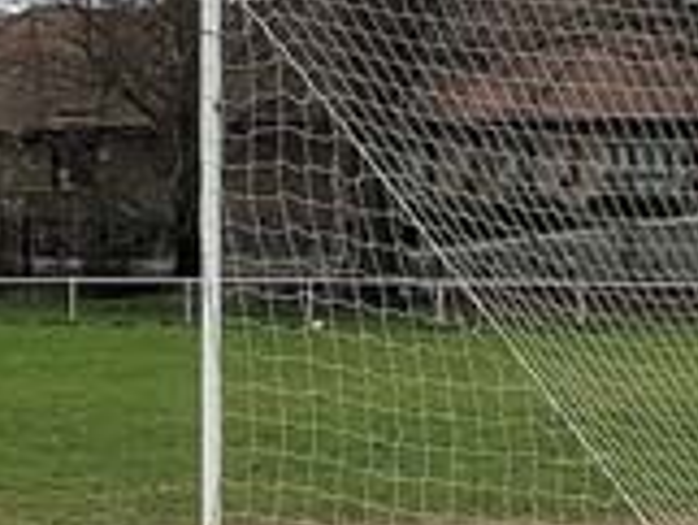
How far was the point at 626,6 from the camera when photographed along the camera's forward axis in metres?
14.3

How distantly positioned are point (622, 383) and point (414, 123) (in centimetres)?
720

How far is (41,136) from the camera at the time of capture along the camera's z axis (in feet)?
133

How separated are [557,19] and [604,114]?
1.47m

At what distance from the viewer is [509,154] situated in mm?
13467

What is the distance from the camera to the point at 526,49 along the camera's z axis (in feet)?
44.9

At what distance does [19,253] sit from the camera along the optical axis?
39437mm

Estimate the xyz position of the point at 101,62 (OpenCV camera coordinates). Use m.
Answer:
(-3.18, -2.56, 35.59)

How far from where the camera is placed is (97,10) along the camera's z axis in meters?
35.6

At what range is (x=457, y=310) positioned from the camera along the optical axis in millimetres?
17997

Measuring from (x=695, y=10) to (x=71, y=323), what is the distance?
16.1m

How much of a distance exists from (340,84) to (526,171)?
2.66 metres

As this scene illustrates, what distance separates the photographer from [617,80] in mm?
14635

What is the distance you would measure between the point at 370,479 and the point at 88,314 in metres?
18.5

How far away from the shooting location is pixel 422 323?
61.3ft

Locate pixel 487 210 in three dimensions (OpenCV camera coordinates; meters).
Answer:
(0.62, -0.24, 12.67)

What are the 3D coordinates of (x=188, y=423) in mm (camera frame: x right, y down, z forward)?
(-1062, 1052, 18318)
